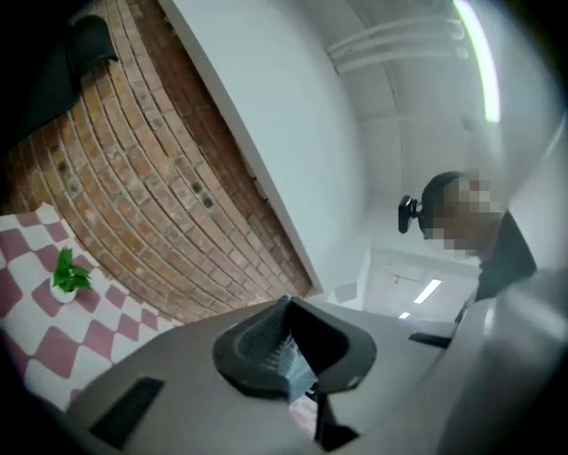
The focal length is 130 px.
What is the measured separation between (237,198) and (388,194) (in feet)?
6.87

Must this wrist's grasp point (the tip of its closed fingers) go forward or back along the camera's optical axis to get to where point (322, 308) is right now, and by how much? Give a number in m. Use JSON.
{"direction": "back", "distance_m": 0.025}

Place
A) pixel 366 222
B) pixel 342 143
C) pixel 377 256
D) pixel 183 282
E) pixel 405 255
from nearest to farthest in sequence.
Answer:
pixel 183 282
pixel 342 143
pixel 405 255
pixel 377 256
pixel 366 222

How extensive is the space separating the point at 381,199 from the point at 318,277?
1.63 meters

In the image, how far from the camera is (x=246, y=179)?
1.902ft

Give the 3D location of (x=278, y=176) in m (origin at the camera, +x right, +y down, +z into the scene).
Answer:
(-0.035, -0.224, 0.537)

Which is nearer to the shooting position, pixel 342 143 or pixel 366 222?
pixel 342 143

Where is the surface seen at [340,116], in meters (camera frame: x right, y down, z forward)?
(0.454, -0.957, 0.890)

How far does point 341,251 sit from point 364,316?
126.4cm

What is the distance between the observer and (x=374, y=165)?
1.55 metres

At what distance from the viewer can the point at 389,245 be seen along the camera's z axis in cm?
123.6

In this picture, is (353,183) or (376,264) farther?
(376,264)

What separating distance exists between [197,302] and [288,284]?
2.017 feet

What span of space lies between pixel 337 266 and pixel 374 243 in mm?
527

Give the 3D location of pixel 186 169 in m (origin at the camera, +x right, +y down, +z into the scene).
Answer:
(-0.363, -0.221, 0.397)

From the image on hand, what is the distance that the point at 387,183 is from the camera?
62.82 inches

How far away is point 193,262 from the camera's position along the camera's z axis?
0.46 metres

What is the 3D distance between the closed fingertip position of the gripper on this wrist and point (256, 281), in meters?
0.67

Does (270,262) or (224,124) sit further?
(270,262)

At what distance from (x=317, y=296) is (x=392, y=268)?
2499 mm

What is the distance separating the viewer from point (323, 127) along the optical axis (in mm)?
727

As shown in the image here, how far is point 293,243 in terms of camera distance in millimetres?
804

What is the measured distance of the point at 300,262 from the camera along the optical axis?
0.99 metres

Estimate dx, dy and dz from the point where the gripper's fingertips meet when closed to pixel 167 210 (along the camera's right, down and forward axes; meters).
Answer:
(-0.422, -0.122, 0.262)

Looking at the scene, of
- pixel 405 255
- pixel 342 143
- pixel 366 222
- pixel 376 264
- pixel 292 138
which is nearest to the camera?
pixel 292 138

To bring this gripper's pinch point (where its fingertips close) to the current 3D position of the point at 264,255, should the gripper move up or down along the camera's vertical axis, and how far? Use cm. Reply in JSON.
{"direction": "down", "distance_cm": 8.9}

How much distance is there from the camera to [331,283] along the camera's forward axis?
1133mm
